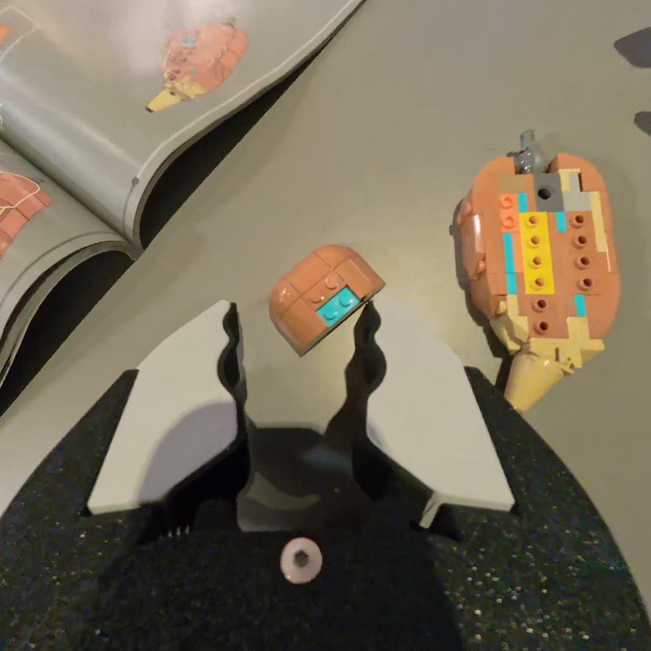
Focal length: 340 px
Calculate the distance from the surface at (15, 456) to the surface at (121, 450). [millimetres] 121 millimetres
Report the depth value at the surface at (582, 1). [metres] 0.173 metres
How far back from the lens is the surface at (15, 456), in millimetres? 138 millimetres
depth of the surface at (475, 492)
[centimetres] 6.4 centimetres
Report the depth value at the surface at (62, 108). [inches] 5.6 inches
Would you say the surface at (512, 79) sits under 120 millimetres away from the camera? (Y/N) N
